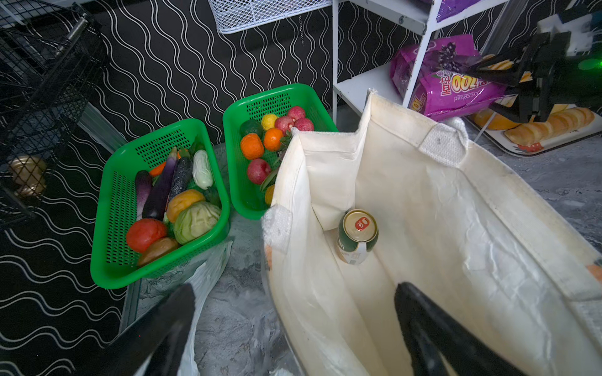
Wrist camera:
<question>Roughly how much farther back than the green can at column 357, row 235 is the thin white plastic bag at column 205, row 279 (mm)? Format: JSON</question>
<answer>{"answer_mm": 80}</answer>
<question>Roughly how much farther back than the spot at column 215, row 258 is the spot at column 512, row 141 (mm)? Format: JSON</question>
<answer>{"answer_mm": 115}</answer>
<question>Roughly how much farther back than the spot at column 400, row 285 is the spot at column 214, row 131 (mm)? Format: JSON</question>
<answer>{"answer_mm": 573}</answer>
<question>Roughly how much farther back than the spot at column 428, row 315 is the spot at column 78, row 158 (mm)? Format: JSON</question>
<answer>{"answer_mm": 399}</answer>
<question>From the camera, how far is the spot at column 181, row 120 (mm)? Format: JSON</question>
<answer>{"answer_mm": 591}</answer>
